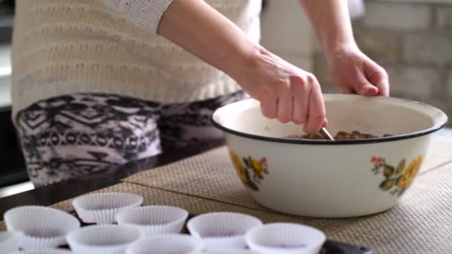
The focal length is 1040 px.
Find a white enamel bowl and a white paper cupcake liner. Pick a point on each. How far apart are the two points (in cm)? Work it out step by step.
White enamel bowl: at (331, 161), depth ≈ 116.7 cm
White paper cupcake liner: at (40, 226), depth ≈ 109.8 cm
Offset in the image plane ≈ 32.1 cm
Depth offset = 116.7 - 109.8 = 6.9 cm
Distance = √(offset in the image plane² + depth offset²) = √(32.1² + 6.9²) = 32.8 cm
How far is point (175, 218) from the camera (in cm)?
111.0
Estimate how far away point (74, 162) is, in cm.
150.5
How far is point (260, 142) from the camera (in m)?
1.194
